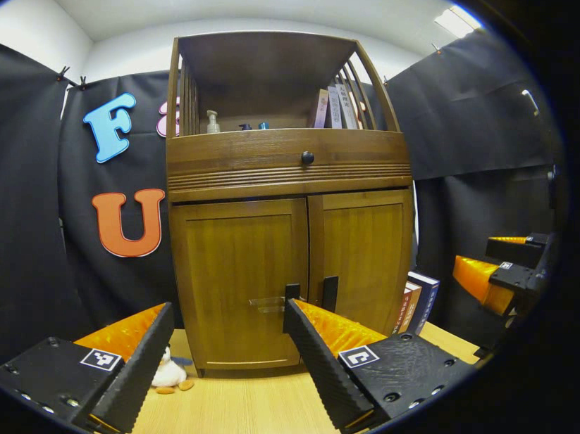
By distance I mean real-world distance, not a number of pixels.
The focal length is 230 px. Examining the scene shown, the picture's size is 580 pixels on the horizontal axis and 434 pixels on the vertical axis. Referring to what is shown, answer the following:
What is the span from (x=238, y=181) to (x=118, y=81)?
929 mm

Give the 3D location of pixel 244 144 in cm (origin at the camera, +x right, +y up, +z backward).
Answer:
(-8.1, 15.8, -40.5)

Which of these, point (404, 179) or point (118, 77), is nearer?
point (404, 179)

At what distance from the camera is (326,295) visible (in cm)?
45.8

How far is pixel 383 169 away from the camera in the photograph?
0.466m

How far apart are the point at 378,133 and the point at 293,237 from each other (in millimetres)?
331

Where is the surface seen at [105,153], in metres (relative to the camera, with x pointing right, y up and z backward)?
(-0.708, 0.288, -0.631)

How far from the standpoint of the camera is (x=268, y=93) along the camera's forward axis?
73.8 centimetres

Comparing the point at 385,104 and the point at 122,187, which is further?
the point at 122,187

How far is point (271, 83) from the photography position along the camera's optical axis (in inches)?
27.53

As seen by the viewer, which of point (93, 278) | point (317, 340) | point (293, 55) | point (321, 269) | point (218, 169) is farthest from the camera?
point (93, 278)

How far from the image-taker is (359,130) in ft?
1.497

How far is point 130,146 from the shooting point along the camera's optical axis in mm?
676

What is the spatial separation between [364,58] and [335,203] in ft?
1.674

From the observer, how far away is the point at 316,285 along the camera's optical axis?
0.462 meters

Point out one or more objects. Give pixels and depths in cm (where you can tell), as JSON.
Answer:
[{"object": "brown wooden shoe cabinet", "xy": [289, 161], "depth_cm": 42.4}, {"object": "small white toy", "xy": [168, 375]}]

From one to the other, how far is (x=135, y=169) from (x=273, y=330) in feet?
2.579

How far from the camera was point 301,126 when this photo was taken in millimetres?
782
